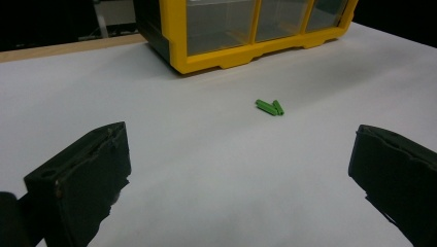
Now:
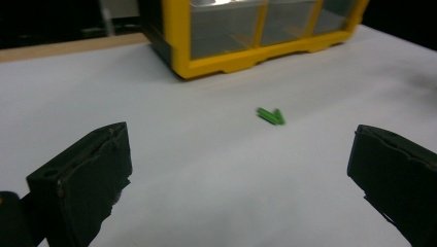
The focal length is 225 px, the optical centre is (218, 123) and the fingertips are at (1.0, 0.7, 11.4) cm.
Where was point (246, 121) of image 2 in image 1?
[245, 113]
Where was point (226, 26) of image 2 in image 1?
[222, 24]
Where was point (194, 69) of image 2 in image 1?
[191, 64]
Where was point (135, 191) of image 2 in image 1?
[133, 191]
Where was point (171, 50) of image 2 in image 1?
[168, 45]
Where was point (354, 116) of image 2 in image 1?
[351, 109]
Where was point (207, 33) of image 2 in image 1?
[204, 28]
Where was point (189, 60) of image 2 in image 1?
[186, 55]
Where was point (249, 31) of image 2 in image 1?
[245, 27]
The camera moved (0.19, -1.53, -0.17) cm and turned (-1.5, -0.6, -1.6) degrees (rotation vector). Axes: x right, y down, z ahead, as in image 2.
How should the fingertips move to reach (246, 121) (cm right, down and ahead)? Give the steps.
Same point in image 1: (245, 113)
Lens distortion: small
Without the rotation = (245, 113) rotated by (1.5, 0.6, 1.6) degrees = (248, 108)
Shift in y = 108 - 121 = -13 px
Pixels from centre = 108 - 123 = -15 px
Depth = (focal length · move down - pixels from centre · move ahead) / shift = (225 · (-1.53) - (-15) · (-0.17)) / (-13) = (-344.25 - 2.55) / (-13) = -346.8 / (-13) = 26.7 cm
Right of the camera = (x - centre x) · depth / focal length = (246 - 218) · 26.7 / 225 = 3.3 cm
Down from the camera = (y - centre y) · depth / focal length = (121 - 123) · 26.7 / 225 = -0.2 cm
Offset = (right, down, depth) - fingertips = (3.3, -0.2, 26.7) - (1.0, 0.7, 11.4) = (2.3, -0.9, 15.3) cm
Between the fingers? no
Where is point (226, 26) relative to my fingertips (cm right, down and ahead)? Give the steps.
Same point in image 1: (222, 24)
Lens distortion: small
Without the rotation = (222, 24) rotated by (1.5, 0.6, 1.6) degrees = (227, 17)
Shift in y = 17 - 26 = -9 px, too small to triangulate
Depth by eye ≈ 29.9 cm
Right of the camera ≈ 1.0 cm
Down from the camera ≈ -13.1 cm
Offset = (right, down, depth) - fingertips = (1.0, -13.1, 29.9) - (1.0, 0.7, 11.4) = (0.0, -13.8, 18.5) cm
Between the fingers? no
